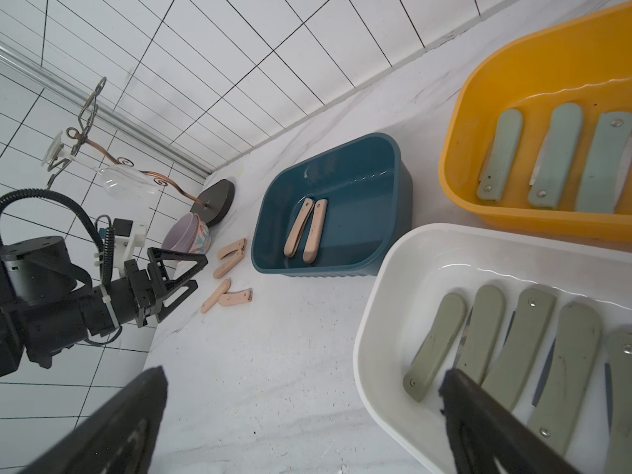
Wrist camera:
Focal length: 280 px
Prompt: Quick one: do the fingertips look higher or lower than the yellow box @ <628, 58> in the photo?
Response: Lower.

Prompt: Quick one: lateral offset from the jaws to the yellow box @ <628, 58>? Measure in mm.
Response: Right 265 mm.

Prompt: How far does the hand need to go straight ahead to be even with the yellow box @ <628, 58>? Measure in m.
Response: 0.20 m.

